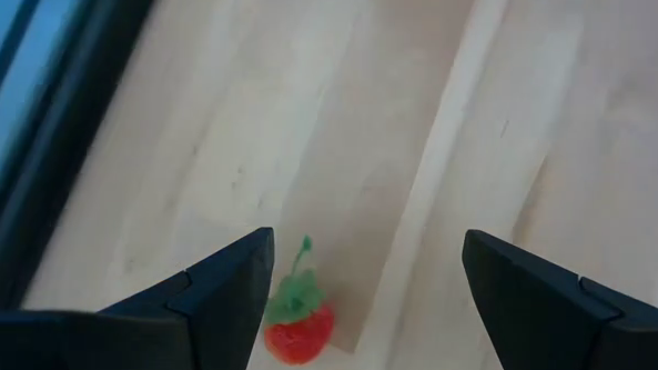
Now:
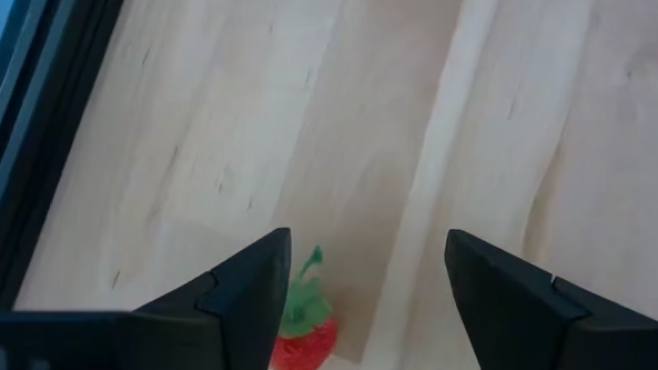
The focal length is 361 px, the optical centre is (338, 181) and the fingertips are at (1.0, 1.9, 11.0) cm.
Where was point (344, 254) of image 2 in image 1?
[345, 249]
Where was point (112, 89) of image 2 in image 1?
[136, 89]
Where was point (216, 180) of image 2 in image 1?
[230, 179]
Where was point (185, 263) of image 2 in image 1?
[194, 253]
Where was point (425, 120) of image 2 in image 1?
[425, 134]
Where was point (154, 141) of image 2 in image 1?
[174, 140]
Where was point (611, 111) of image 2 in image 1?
[593, 136]
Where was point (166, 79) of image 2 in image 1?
[188, 82]
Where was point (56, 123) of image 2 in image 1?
[81, 120]
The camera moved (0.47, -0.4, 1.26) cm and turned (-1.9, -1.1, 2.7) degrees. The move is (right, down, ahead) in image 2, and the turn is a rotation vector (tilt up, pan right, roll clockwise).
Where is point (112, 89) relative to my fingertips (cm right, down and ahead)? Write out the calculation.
In image 1: (136, 89)
Lens distortion: small
With the camera's turn undone = (136, 89) rotated by (1.9, 1.1, -2.7) degrees = (139, 87)
Shift in x = 139 − 112 = 27 px
Pixels from centre = 139 − 338 = -199 px
Depth = (focal length × move right − pixels from centre × move ahead) ÷ shift = (361 × 0.47 − (-199) × 1.26) ÷ 27 = (169.67 − (-250.74)) ÷ 27 = 420.41 ÷ 27 = 15.6 cm
Right of the camera = (x − centre x) × depth ÷ focal length = (112 − 338) × 15.6 ÷ 361 = -9.8 cm
Down from the camera = (y − centre y) × depth ÷ focal length = (89 − 181) × 15.6 ÷ 361 = -4.0 cm
Offset = (right, down, depth) − fingertips = (-9.8, -4.0, 15.6) − (1.0, 1.9, 11.0) = (-10.8, -5.9, 4.6) cm
Is that point where the fingertips would close? no
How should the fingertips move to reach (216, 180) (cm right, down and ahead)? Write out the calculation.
In image 1: (230, 179)
Lens distortion: small
With the camera's turn undone = (230, 179) rotated by (1.9, 1.1, -2.7) degrees = (237, 172)
Shift in x = 237 − 216 = 21 px
Pixels from centre = 237 − 338 = -101 px
Depth = (focal length × move right − pixels from centre × move ahead) ÷ shift = (361 × 0.47 − (-101) × 1.26) ÷ 21 = (169.67 − (-127.26)) ÷ 21 = 296.93 ÷ 21 = 14.1 cm
Right of the camera = (x − centre x) × depth ÷ focal length = (216 − 338) × 14.1 ÷ 361 = -4.8 cm
Down from the camera = (y − centre y) × depth ÷ focal length = (180 − 181) × 14.1 ÷ 361 = 0.0 cm
Offset = (right, down, depth) − fingertips = (-4.8, 0.0, 14.1) − (1.0, 1.9, 11.0) = (-5.8, -1.9, 3.1) cm
Is that point where the fingertips would close? no
